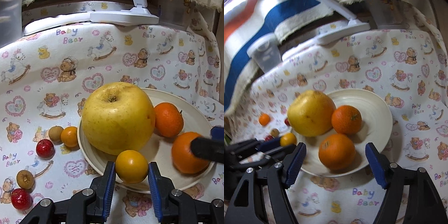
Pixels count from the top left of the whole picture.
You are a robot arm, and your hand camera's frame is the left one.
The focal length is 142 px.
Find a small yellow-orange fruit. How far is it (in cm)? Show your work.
Position in the image: (131, 169)
Opposite edges: (115, 166), (148, 167)
Apparent span = sqrt((148 - 115)^2 + (167 - 166)^2) = 33 px
Actual span ≈ 2.7 cm
Distance = focal length * actual span / apparent span = 142 * 2.7 / 33 = 11.6 cm
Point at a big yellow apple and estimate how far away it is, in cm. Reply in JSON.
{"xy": [118, 118], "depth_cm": 12.6}
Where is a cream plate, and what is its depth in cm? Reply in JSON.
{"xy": [196, 116], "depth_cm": 22.1}
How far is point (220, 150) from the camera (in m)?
0.092
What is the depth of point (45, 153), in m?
0.159
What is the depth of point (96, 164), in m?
0.144
